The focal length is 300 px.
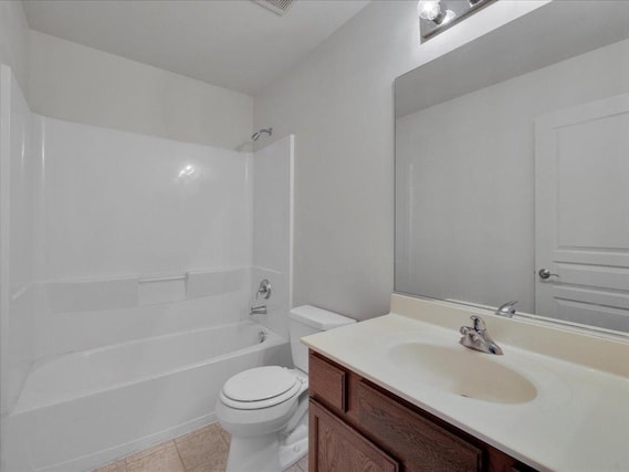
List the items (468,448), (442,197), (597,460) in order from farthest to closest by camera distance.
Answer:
1. (442,197)
2. (468,448)
3. (597,460)

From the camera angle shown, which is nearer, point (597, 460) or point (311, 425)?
point (597, 460)

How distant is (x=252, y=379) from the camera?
1.55 m

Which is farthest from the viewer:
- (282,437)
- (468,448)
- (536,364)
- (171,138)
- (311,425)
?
(171,138)

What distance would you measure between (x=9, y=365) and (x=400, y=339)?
1790 mm

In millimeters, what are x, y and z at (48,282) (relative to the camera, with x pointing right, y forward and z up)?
(-1677, 1989, -293)

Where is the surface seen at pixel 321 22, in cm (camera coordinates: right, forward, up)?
(4, 175, 124)

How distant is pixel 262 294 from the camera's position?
253cm

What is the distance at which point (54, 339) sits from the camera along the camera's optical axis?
1991 mm

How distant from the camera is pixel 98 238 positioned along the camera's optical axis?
2.15 metres

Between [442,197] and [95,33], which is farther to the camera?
[95,33]

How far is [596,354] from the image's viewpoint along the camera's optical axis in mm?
832

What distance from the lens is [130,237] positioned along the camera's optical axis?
2.25 m

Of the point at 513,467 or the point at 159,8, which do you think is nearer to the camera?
the point at 513,467

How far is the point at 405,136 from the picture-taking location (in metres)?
1.39

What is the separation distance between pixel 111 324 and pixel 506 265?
2.43 m

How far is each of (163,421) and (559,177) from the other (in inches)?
89.5

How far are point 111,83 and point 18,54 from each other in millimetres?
552

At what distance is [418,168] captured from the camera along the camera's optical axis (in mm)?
1354

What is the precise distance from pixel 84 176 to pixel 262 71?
145 cm

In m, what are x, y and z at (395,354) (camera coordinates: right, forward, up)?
(0.29, 1.05, -0.42)

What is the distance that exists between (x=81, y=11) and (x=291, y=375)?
7.65 ft

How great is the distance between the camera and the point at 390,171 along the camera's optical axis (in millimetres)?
1466
